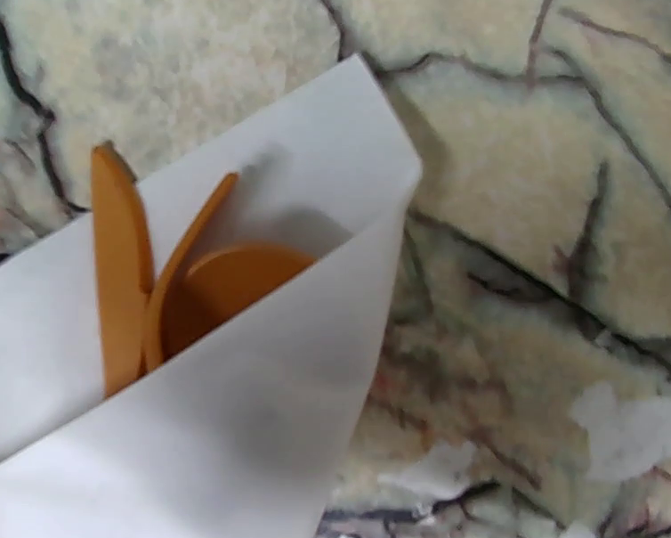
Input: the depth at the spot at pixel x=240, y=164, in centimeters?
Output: Approximately 13.1 cm
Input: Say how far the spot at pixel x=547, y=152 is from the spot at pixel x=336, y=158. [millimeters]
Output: Approximately 48 mm
